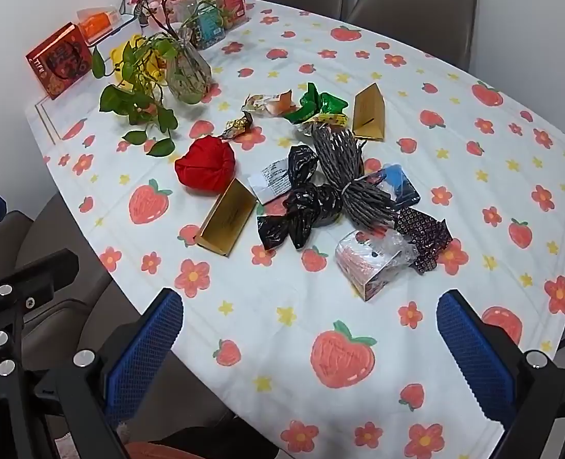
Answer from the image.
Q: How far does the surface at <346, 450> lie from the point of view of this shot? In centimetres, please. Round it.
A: 31
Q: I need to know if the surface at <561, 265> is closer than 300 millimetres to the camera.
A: no
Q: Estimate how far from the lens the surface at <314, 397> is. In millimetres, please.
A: 341
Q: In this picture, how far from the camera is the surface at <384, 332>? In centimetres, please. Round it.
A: 37
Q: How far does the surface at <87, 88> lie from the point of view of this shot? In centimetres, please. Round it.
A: 70
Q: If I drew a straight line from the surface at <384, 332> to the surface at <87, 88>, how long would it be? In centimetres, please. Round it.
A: 92
